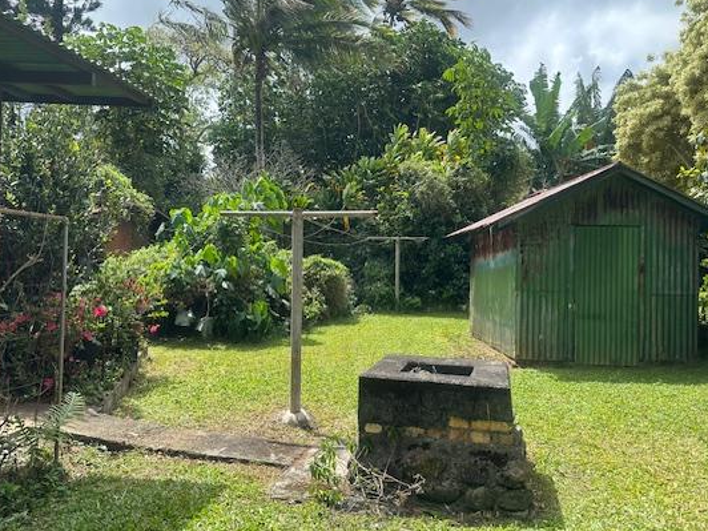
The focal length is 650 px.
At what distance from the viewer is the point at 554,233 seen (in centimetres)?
1024

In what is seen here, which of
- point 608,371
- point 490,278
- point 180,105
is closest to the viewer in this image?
point 608,371

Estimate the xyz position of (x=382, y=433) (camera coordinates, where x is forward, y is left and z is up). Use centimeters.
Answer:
(456, -20, -118)

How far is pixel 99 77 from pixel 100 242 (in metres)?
5.00

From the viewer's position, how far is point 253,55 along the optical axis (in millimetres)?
20532

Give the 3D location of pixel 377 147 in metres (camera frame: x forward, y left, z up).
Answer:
(25.92, -0.93, 4.76)

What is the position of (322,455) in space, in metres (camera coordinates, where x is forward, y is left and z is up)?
(4.64, 0.22, -1.36)

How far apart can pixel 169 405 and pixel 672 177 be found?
14.0m

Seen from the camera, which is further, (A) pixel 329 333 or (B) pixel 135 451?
(A) pixel 329 333

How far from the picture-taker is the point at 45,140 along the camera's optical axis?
26.4 ft

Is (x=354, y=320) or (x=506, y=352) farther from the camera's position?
(x=354, y=320)

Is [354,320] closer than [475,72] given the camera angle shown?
Yes

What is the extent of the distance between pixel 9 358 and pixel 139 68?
43.2 feet

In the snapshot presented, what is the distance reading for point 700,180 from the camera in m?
11.9

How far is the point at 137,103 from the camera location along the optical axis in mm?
4846

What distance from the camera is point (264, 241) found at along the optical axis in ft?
45.7

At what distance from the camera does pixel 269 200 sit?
44.6 ft

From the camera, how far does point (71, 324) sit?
720 cm

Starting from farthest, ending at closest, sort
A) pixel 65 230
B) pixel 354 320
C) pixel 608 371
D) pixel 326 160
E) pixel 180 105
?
pixel 326 160, pixel 180 105, pixel 354 320, pixel 608 371, pixel 65 230

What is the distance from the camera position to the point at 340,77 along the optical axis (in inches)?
1018

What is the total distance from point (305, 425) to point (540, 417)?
8.11 ft

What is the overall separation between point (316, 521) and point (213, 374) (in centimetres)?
507

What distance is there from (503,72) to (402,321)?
49.3 feet
